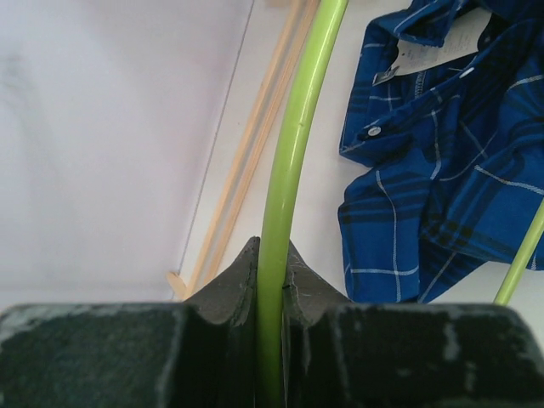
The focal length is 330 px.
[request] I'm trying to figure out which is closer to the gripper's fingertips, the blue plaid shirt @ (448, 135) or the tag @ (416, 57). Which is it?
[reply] blue plaid shirt
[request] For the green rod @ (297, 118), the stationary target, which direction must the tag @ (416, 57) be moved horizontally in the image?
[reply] left
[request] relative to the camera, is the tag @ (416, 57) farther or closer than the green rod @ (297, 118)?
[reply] farther
